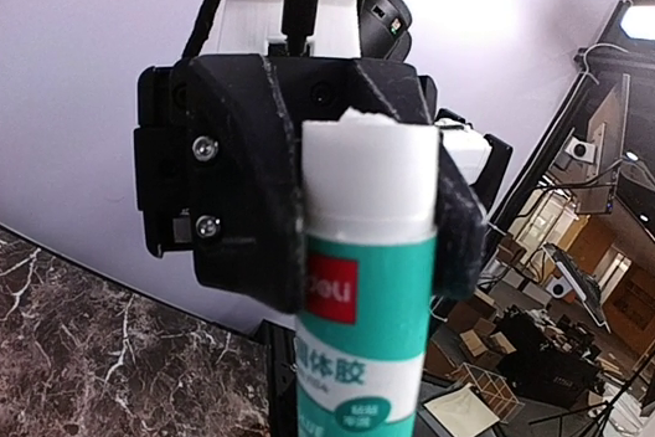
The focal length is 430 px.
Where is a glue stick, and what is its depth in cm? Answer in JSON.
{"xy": [367, 165], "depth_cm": 5.6}
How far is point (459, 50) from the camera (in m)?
0.61
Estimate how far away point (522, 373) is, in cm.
314.6
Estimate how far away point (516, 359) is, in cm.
324.9
